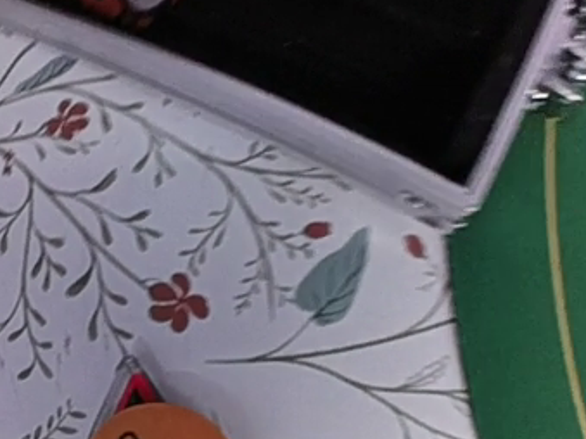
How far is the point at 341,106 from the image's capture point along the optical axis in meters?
0.177

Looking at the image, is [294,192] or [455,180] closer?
[455,180]

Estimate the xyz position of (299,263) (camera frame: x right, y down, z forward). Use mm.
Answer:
(2, 14, 181)

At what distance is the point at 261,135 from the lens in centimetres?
17.4

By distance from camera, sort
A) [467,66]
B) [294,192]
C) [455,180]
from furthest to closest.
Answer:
[294,192]
[467,66]
[455,180]

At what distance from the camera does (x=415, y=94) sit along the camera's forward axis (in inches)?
6.84

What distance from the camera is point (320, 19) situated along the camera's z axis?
0.178m

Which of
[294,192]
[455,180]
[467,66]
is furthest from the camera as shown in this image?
[294,192]

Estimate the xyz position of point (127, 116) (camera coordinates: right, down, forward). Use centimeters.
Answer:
(-5.6, -3.6, 19.3)

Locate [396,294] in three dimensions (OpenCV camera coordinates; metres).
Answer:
(0.032, 0.023, 0.178)

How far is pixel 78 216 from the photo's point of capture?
0.186 meters

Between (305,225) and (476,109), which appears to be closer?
(476,109)

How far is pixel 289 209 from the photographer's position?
18.5 centimetres

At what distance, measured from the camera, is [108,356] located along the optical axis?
176 millimetres

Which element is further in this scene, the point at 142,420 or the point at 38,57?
the point at 38,57

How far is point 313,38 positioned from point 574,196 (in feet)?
0.326

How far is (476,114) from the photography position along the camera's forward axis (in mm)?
143

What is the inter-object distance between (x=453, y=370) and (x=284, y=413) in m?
0.054

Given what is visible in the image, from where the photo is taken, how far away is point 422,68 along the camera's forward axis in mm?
171

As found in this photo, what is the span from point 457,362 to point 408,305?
0.077 ft

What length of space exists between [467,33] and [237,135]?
79 millimetres

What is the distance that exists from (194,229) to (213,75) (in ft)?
0.174

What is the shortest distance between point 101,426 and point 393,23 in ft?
0.503
